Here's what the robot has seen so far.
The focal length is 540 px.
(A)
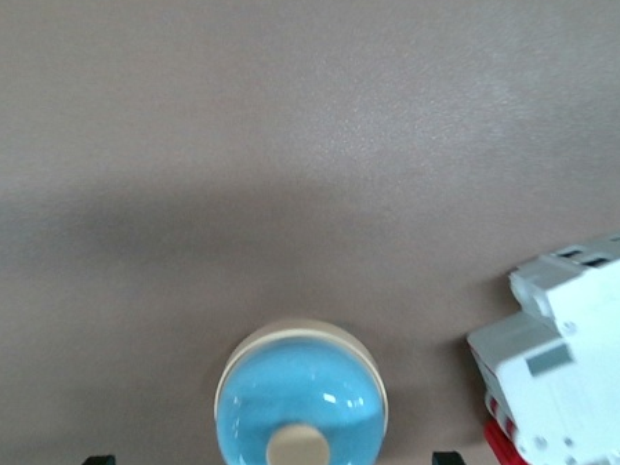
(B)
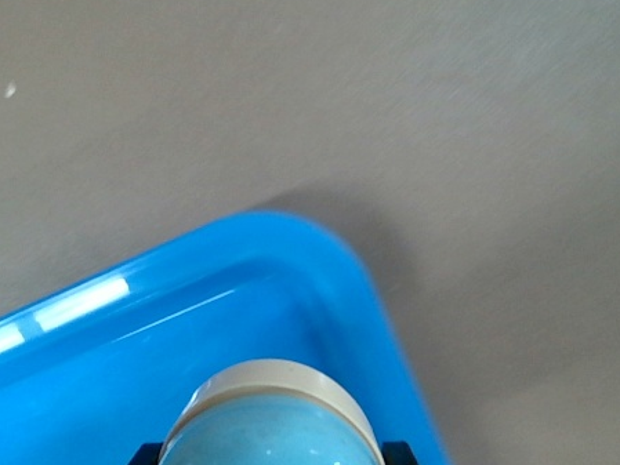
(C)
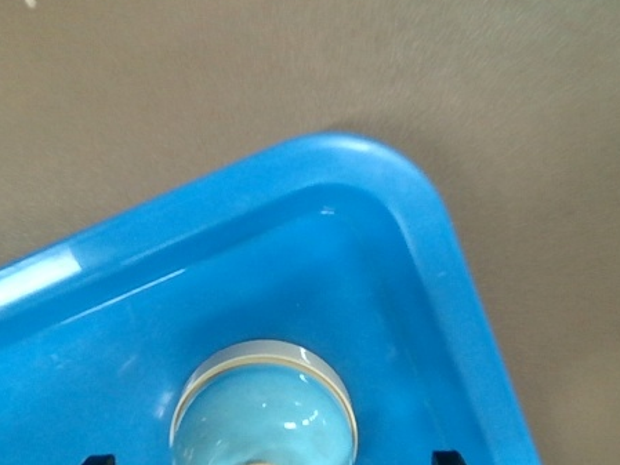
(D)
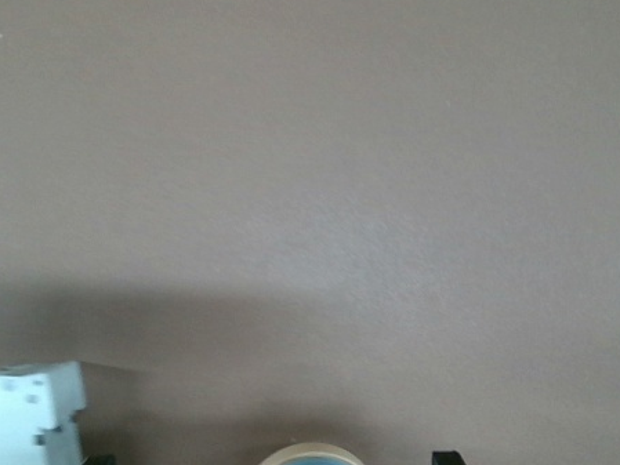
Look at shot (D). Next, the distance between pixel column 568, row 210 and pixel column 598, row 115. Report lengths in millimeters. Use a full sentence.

Between pixel column 568, row 210 and pixel column 598, row 115, the distance is 49 millimeters.

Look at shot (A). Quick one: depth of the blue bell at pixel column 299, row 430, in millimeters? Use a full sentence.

Along the camera's viewing axis, the blue bell at pixel column 299, row 430 is 163 millimeters out.

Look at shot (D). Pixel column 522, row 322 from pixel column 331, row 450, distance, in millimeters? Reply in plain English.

Straight-line distance, pixel column 522, row 322 to pixel column 331, row 450: 105 millimeters.

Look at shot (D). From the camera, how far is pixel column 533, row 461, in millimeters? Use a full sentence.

The range from the camera to pixel column 533, row 461 is 237 millimeters.

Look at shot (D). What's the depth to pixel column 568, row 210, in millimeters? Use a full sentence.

The distance between the lens and pixel column 568, row 210 is 252 millimeters.

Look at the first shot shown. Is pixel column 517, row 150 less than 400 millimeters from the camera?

yes

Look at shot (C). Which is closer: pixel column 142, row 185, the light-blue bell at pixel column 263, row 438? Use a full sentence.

Of the two, pixel column 142, row 185 and the light-blue bell at pixel column 263, row 438, the one nearest the camera is the light-blue bell at pixel column 263, row 438.

